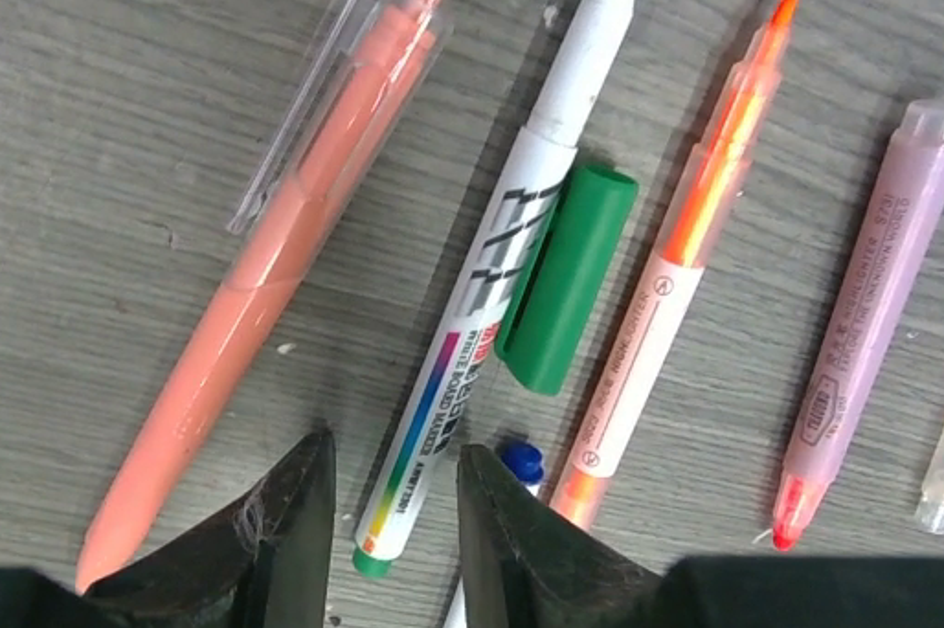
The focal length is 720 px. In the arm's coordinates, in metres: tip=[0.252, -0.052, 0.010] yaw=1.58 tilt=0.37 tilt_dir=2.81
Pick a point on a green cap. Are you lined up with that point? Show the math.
Green cap: at (572, 257)
Going straight down, the gripper lands at: (388, 444)
Gap right in the picture ~ 0.030 m
Gap up in the picture ~ 0.044 m
Picture right, in the arm's axes = (cos(yaw), sin(yaw)) = (cos(1.58), sin(1.58)) = (-0.009, 1.000)
Picture up, in the arm's axes = (-sin(yaw), cos(yaw)) = (-1.000, -0.009)
Move = gap right * picture right + gap up * picture up = 0.030 * (-0.009, 1.000) + 0.044 * (-1.000, -0.009) = (-0.044, 0.030) m
New position = tip + move = (0.252, -0.052) + (-0.044, 0.030) = (0.208, -0.022) m
Length of the move = sqrt((-0.044)**2 + 0.030**2) = 0.053 m
Lined up (within 0.02 m)? 0.053 >= 0.02, so no
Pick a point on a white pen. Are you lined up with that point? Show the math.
White pen: at (542, 153)
Going straight down, the gripper lands at: (388, 444)
Gap right in the picture ~ 0.023 m
Gap up in the picture ~ 0.062 m
Picture right, in the arm's axes = (cos(yaw), sin(yaw)) = (cos(1.58), sin(1.58)) = (-0.009, 1.000)
Picture up, in the arm's axes = (-sin(yaw), cos(yaw)) = (-1.000, -0.009)
Move = gap right * picture right + gap up * picture up = 0.023 * (-0.009, 1.000) + 0.062 * (-1.000, -0.009) = (-0.062, 0.022) m
New position = tip + move = (0.252, -0.052) + (-0.062, 0.022) = (0.190, -0.030) m
Length of the move = sqrt((-0.062)**2 + 0.022**2) = 0.066 m
Lined up (within 0.02 m)? 0.066 >= 0.02, so no
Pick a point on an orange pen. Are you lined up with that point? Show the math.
Orange pen: at (719, 162)
Going straight down, the gripper lands at: (388, 444)
Gap right in the picture ~ 0.054 m
Gap up in the picture ~ 0.060 m
Picture right, in the arm's axes = (cos(yaw), sin(yaw)) = (cos(1.58), sin(1.58)) = (-0.009, 1.000)
Picture up, in the arm's axes = (-sin(yaw), cos(yaw)) = (-1.000, -0.009)
Move = gap right * picture right + gap up * picture up = 0.054 * (-0.009, 1.000) + 0.060 * (-1.000, -0.009) = (-0.060, 0.053) m
New position = tip + move = (0.252, -0.052) + (-0.060, 0.053) = (0.192, 0.001) m
Length of the move = sqrt((-0.060)**2 + 0.053**2) = 0.080 m
Lined up (within 0.02 m)? 0.080 >= 0.02, so no
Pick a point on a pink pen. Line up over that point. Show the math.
Pink pen: at (932, 140)
Going straight down, the gripper lands at: (388, 444)
Gap right in the picture ~ 0.091 m
Gap up in the picture ~ 0.063 m
Picture right, in the arm's axes = (cos(yaw), sin(yaw)) = (cos(1.58), sin(1.58)) = (-0.009, 1.000)
Picture up, in the arm's axes = (-sin(yaw), cos(yaw)) = (-1.000, -0.009)
Move = gap right * picture right + gap up * picture up = 0.091 * (-0.009, 1.000) + 0.063 * (-1.000, -0.009) = (-0.064, 0.090) m
New position = tip + move = (0.252, -0.052) + (-0.064, 0.090) = (0.188, 0.038) m
Length of the move = sqrt((-0.064)**2 + 0.090**2) = 0.110 m
Lined up already (within 0.02 m)? 0.110 >= 0.02, so no
